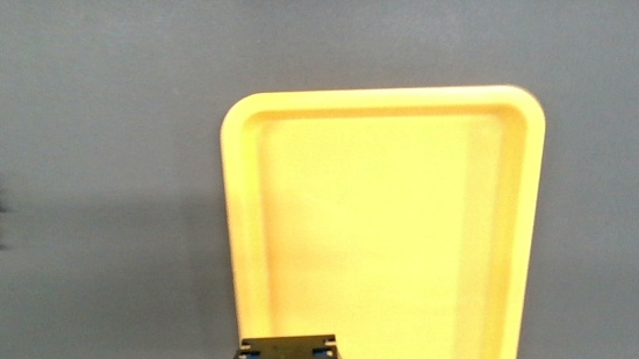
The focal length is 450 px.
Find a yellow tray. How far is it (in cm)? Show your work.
Pixel: (381, 205)
Endpoints: (232, 262), (528, 254)
Apparent size = √((528 − 232)² + (262 − 254)²) = 296 px
True size ≈ 26.4 cm
Distance = focal length × true size ÷ apparent size = 450 × 26.4 ÷ 296 = 40.1 cm
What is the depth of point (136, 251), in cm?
44.3
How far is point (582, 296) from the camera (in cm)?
43.9
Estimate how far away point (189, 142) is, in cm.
40.6
